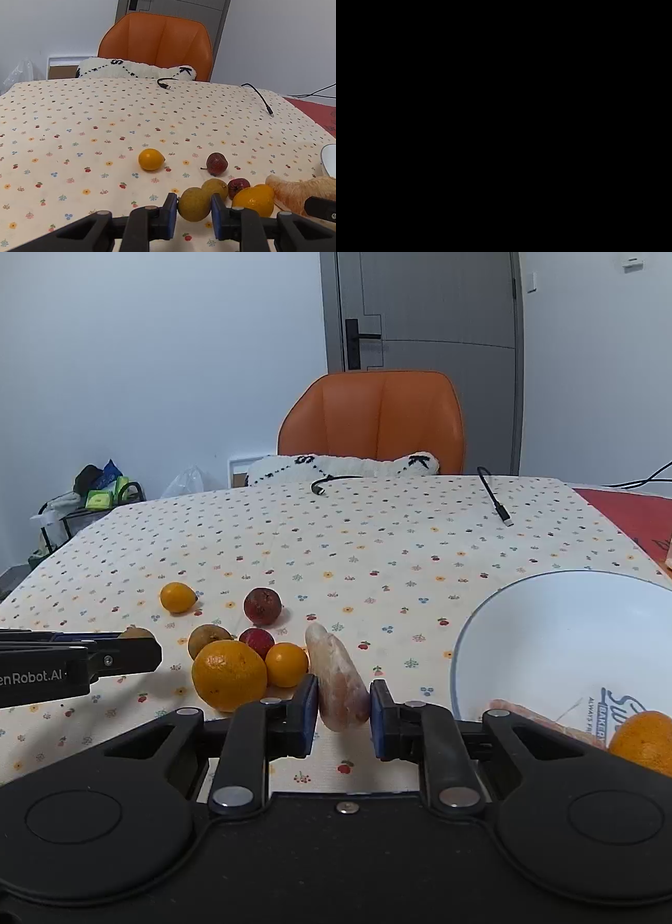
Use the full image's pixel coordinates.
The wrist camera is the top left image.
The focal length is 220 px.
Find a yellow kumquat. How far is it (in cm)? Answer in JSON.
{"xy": [151, 159], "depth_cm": 22.3}
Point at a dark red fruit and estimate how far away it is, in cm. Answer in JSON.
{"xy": [217, 164], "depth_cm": 24.1}
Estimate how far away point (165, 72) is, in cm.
80.4
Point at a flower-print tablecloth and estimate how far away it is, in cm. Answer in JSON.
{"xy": [80, 132], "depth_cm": 25.9}
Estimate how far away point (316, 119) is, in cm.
55.3
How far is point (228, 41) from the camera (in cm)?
161.2
